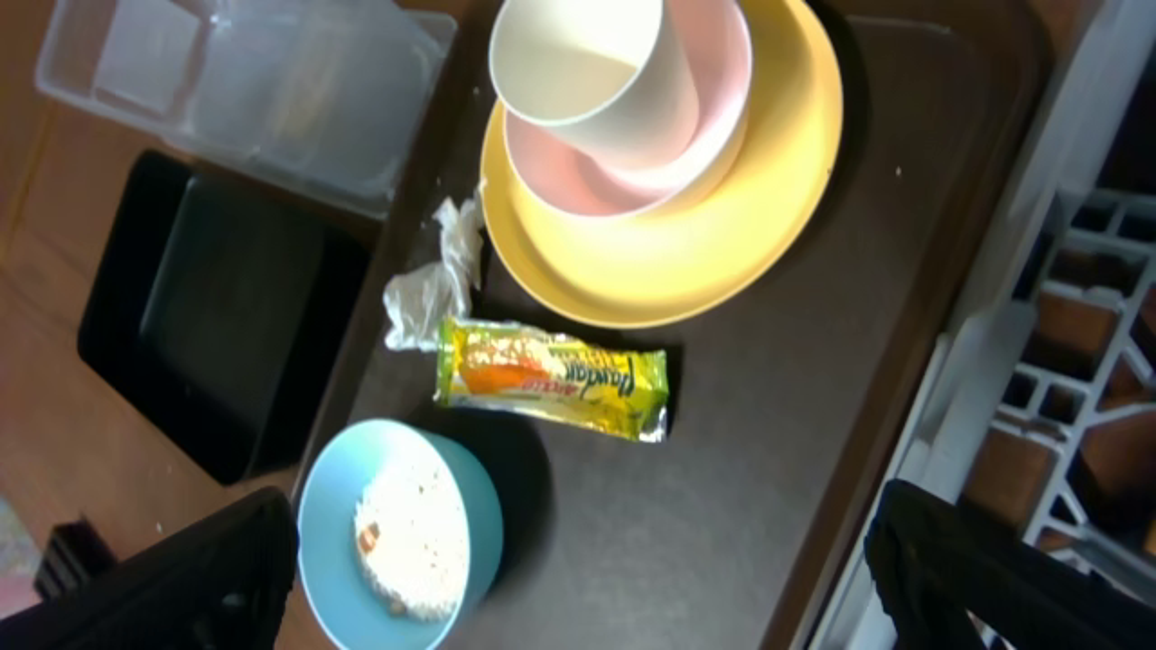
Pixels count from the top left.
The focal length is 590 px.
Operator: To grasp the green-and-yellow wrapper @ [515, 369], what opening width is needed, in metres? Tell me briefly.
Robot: The real-world width of the green-and-yellow wrapper @ [515, 369] is close to 0.042 metres.
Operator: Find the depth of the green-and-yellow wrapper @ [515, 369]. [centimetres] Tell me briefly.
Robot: The distance between the lens and the green-and-yellow wrapper @ [515, 369] is 31.3 centimetres.
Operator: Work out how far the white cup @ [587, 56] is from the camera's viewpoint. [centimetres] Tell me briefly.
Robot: The white cup @ [587, 56] has a depth from the camera of 23.0 centimetres.
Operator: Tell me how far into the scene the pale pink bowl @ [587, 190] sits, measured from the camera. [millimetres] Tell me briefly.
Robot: The distance from the camera to the pale pink bowl @ [587, 190] is 292 millimetres.
